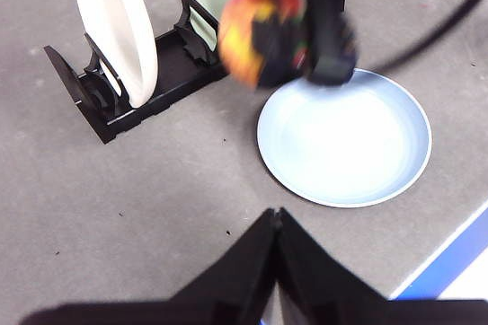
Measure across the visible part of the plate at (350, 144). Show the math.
Actual size ≈ 19.8 cm
Edges: (260, 154), (429, 126)
Apparent size = sqrt((429 - 260)^2 + (154 - 126)^2) = 171 px
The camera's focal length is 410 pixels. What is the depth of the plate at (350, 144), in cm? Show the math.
Depth = focal length * actual size / apparent size = 410 * 19.8 / 171 = 47.5 cm
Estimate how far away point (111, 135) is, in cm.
51.1
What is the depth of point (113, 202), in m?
0.465
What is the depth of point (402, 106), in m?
0.499
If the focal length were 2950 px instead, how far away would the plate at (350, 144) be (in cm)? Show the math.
Depth = focal length * actual size / apparent size = 2950 * 19.8 / 171 = 341.6 cm
